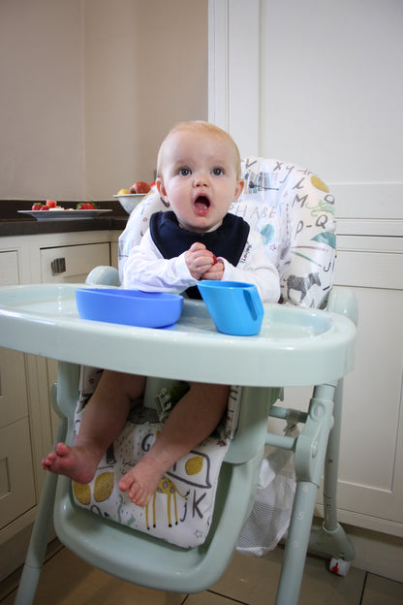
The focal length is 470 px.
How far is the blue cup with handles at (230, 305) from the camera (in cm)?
62.7
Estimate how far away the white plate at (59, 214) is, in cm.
153.6
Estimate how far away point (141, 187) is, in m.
1.603
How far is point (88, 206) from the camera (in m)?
1.723
